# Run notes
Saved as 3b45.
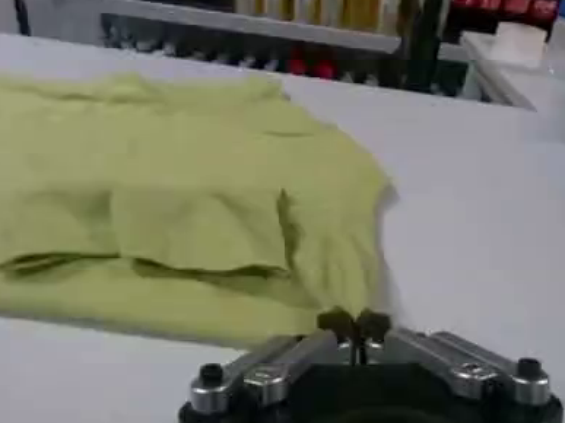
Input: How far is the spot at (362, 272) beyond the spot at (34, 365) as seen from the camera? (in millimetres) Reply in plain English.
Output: The spot at (362, 272) sits 59 mm further back.
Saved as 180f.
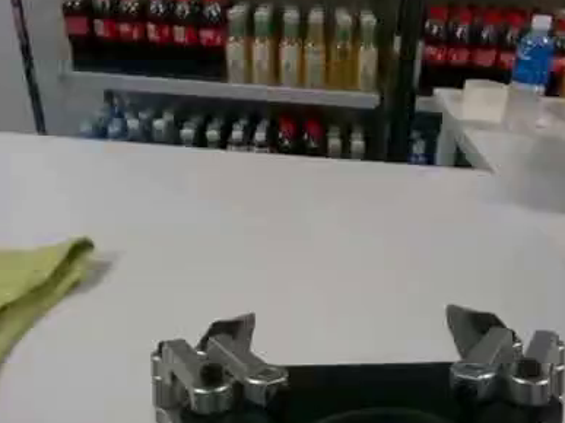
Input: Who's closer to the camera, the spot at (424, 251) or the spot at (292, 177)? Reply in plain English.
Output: Should be the spot at (424, 251).
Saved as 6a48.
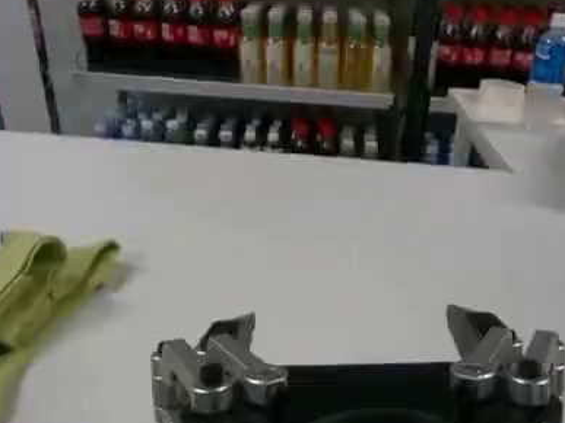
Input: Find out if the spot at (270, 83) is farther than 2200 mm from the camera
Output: no
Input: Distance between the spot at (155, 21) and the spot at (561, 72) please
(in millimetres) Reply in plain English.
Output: The distance is about 1029 mm.
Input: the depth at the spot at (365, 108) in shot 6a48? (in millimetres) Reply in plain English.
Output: 1539 mm from the camera.
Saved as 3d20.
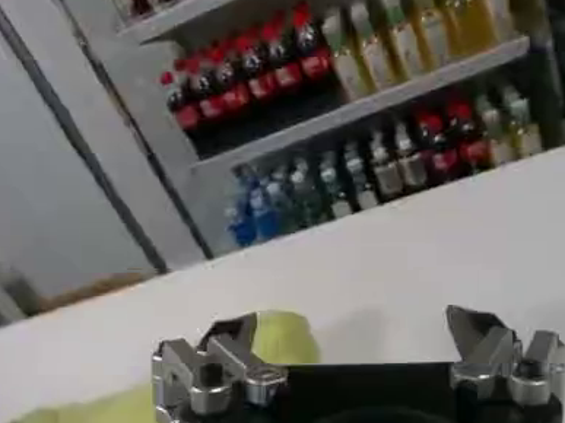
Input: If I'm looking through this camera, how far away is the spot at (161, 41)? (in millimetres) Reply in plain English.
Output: The spot at (161, 41) sits about 1483 mm away.
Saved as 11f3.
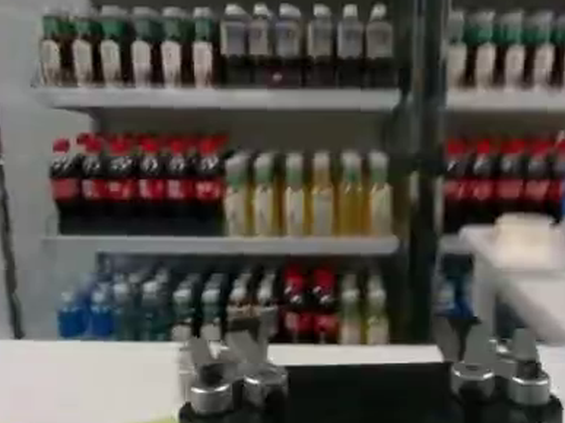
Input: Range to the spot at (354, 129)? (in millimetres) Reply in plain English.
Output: Estimated at 1498 mm.
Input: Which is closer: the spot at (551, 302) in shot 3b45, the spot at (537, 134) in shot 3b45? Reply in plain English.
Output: Pretty sure it's the spot at (551, 302) in shot 3b45.
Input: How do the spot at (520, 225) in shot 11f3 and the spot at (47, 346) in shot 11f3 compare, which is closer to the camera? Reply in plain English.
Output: The spot at (47, 346) in shot 11f3 is nearer the lens.
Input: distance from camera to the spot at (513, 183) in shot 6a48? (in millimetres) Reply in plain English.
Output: The depth is 627 mm.
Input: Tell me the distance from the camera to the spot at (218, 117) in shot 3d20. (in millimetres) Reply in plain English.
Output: I'd say 1269 mm.
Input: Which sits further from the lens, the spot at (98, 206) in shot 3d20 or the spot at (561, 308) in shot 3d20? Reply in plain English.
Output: It's the spot at (98, 206) in shot 3d20.
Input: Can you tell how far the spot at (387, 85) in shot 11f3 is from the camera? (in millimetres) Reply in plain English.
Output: Roughly 1191 mm.
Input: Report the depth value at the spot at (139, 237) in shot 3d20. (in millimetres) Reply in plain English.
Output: The camera is 2164 mm from the spot at (139, 237) in shot 3d20.
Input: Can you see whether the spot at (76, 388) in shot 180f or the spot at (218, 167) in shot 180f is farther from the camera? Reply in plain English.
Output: The spot at (218, 167) in shot 180f is the more distant one.
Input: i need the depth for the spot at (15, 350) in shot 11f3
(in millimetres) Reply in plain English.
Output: Close to 513 mm.
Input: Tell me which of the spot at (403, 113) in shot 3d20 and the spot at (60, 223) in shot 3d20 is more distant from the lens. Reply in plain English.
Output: Farther: the spot at (60, 223) in shot 3d20
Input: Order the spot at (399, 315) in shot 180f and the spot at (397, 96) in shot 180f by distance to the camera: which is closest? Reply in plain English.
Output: I'd say the spot at (399, 315) in shot 180f.
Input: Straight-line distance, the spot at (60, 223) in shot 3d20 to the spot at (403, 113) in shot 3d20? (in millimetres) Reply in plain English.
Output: Just about 1599 mm.
